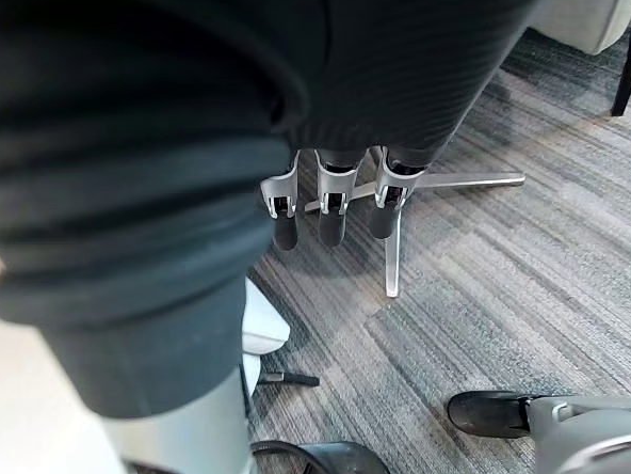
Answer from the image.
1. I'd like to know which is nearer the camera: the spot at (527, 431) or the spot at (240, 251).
the spot at (240, 251)
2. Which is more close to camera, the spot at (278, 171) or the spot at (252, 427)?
the spot at (278, 171)
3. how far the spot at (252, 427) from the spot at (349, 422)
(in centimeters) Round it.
~23 cm
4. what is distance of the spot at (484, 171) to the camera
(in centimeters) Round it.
~67 cm
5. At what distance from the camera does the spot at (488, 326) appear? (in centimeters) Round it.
~56 cm
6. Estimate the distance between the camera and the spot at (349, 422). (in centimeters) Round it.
~60 cm
